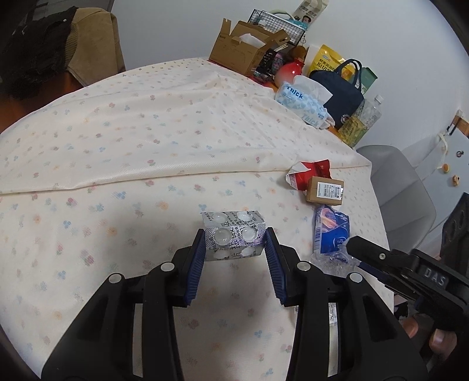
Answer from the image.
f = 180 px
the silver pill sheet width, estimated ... 4.0 cm
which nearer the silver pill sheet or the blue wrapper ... the silver pill sheet
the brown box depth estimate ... 20.7 cm
